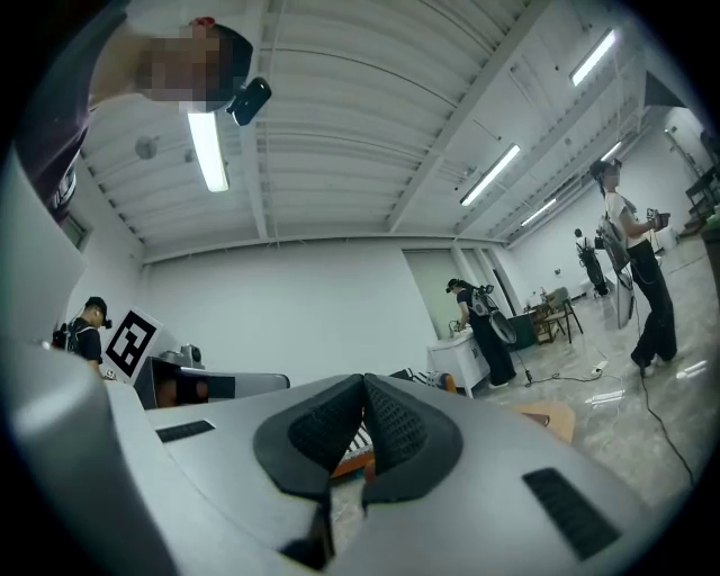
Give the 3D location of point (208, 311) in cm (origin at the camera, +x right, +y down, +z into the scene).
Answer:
(-183.8, 26.2, 156.0)

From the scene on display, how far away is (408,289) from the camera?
267.4 cm

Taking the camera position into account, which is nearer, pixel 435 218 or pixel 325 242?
pixel 325 242

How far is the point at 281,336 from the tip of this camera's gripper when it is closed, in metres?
1.976

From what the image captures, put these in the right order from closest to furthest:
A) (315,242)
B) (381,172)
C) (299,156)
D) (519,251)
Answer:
(299,156) → (381,172) → (315,242) → (519,251)

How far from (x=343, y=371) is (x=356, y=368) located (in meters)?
0.155

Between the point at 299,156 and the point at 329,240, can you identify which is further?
the point at 329,240

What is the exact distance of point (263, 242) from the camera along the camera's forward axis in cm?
199.3

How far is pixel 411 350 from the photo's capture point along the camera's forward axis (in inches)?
88.35

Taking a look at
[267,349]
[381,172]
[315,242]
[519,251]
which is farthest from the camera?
[519,251]

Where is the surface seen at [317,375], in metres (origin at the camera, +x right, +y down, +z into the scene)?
(-0.534, 0.964, 1.734)

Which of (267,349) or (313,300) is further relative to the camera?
(313,300)

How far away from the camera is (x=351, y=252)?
2.581 metres

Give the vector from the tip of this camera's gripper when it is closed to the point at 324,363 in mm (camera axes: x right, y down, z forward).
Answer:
(-463, 805, 1706)

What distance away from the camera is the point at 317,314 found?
2024 millimetres

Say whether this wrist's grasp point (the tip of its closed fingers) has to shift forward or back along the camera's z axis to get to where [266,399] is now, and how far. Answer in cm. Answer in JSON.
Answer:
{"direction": "back", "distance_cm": 4.1}

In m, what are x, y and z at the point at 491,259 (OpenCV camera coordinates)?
(3.785, -0.889, 4.425)

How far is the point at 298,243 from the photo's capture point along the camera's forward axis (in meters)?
2.334

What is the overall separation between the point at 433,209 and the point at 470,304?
6.045 ft

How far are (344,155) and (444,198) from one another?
75.93 inches

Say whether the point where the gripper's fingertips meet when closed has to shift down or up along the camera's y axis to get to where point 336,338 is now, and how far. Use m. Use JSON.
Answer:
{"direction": "down", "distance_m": 0.543}

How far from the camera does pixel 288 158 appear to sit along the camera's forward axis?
53.53 inches

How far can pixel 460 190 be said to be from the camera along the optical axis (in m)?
2.483

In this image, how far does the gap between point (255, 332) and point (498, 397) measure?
2.897 meters

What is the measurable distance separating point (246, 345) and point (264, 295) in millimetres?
627

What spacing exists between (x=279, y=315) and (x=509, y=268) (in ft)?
19.659

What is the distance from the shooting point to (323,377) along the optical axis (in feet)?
5.732
